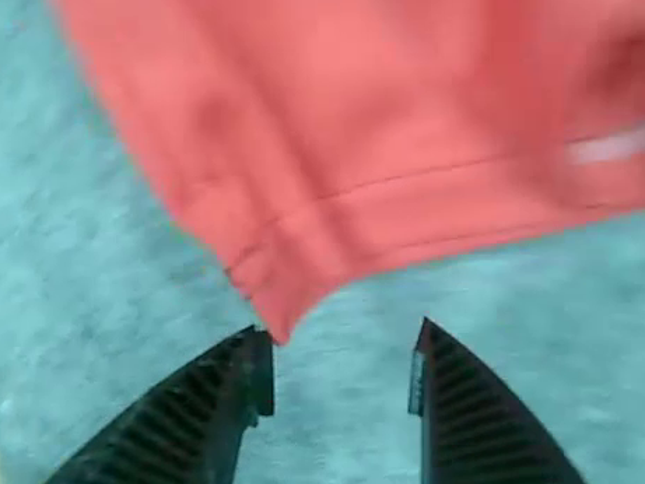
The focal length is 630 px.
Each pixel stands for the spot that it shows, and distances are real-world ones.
point (73, 59) → point (484, 477) length = 0.135 m
point (42, 421) depth value = 0.210 m
camera-to-point (484, 477) distance = 0.089 m
depth at point (316, 469) = 0.218 m
point (73, 59) distance from lens = 0.158 m
point (521, 253) vs point (493, 3) farther = Point (521, 253)
point (283, 361) range from camera = 0.198 m
